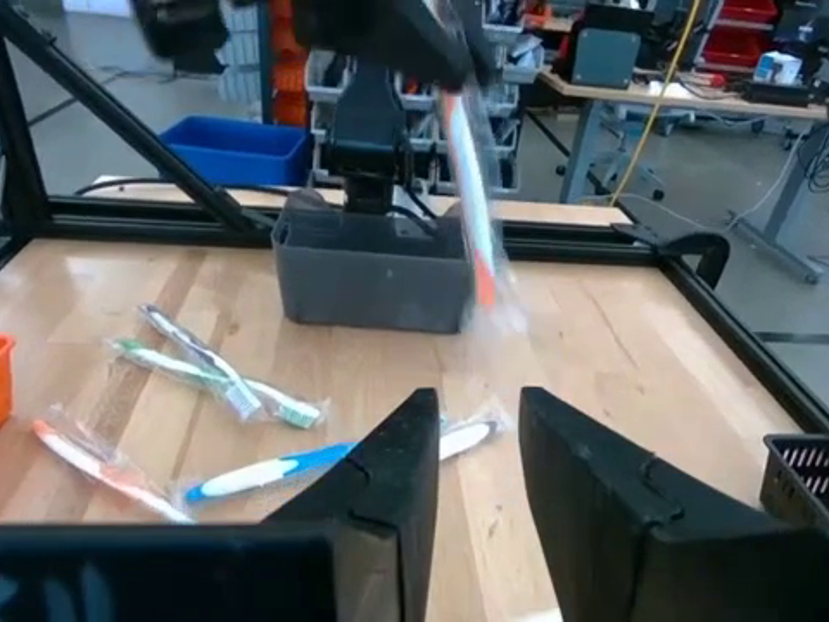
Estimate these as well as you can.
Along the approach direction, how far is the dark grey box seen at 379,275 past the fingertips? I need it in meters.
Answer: 0.370
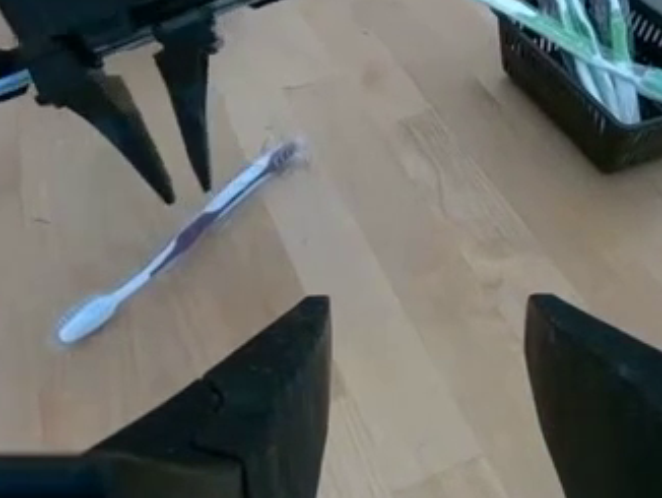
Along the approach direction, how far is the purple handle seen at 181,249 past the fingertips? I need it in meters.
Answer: 0.250
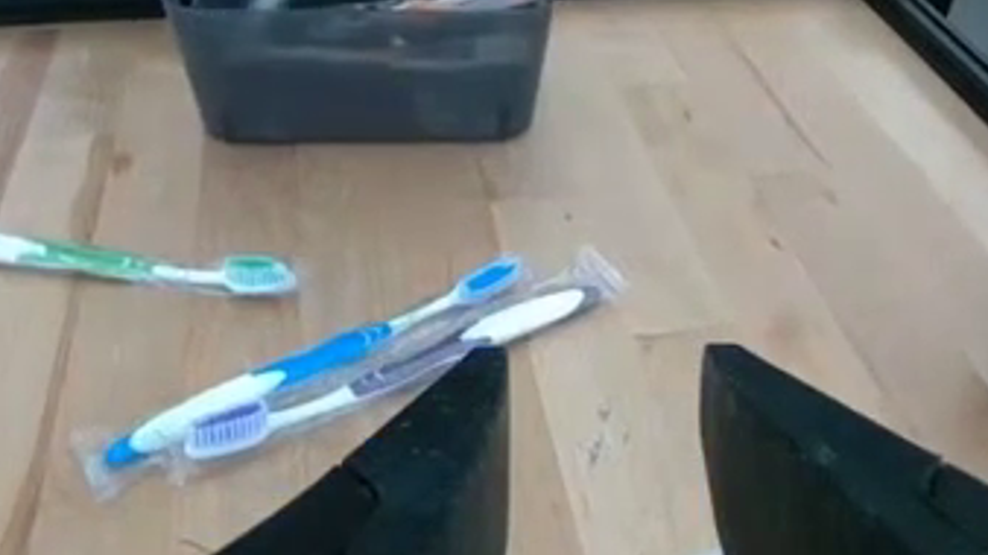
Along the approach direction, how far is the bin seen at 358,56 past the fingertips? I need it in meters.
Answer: 0.374
